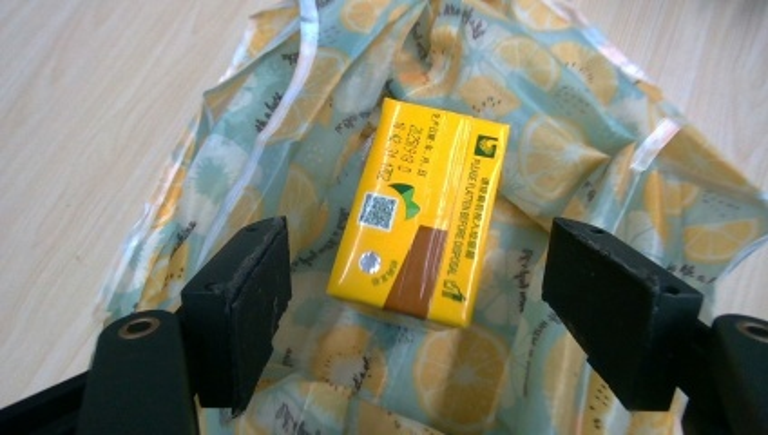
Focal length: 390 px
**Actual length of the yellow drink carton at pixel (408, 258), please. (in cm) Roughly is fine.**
About 6 cm, I think.

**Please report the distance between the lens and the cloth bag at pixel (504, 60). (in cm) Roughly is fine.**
Its depth is about 19 cm.

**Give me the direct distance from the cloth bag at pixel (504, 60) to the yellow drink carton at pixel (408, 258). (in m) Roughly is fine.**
~0.13 m

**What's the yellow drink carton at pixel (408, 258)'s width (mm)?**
Around 38 mm, I'd say.

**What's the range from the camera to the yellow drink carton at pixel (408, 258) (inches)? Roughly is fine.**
That's 4 in.

